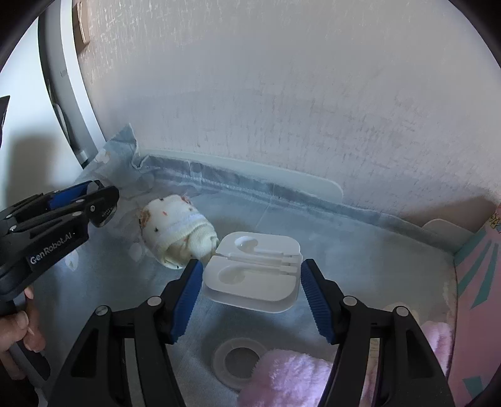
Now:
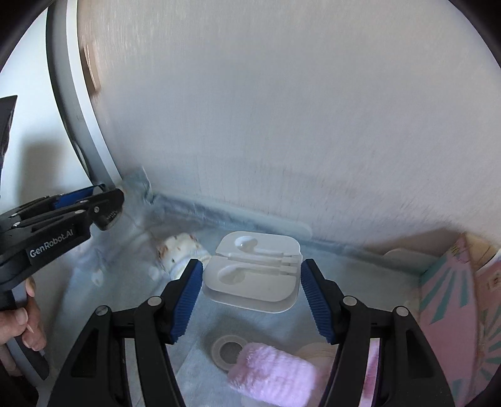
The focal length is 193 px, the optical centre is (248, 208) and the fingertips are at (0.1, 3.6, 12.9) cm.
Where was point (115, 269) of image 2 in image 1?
[92, 247]
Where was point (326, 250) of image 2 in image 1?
[358, 218]
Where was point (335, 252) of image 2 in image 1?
[370, 221]
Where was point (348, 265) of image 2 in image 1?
[385, 239]
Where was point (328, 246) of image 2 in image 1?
[361, 212]
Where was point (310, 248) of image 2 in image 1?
[339, 215]
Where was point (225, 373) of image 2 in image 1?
[235, 392]
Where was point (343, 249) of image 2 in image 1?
[379, 218]
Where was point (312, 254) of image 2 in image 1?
[342, 224]
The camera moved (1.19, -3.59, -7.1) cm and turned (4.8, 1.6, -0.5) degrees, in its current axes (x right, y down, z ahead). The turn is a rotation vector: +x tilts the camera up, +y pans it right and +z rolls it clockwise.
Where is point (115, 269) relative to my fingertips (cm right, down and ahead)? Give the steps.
Match in image 1: (92, 247)
Lens distortion: too large to triangulate
Depth ~ 22.2 cm
Right of the camera ~ -19.5 cm
Down from the camera ~ 8.8 cm
Offset = (right, down, depth) - fingertips = (-19.5, 8.8, 22.2) - (0.1, 3.6, 12.9) = (-19.6, 5.2, 9.3) cm
Between the fingers? no
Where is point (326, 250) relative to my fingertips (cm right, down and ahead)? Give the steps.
Match in image 1: (358, 218)
Lens distortion: too large to triangulate
Depth ~ 29.4 cm
Right of the camera ~ 12.7 cm
Down from the camera ~ 6.8 cm
Offset = (right, down, depth) - fingertips = (12.7, 6.8, 29.4) - (0.1, 3.6, 12.9) = (12.6, 3.2, 16.5) cm
Between the fingers? no
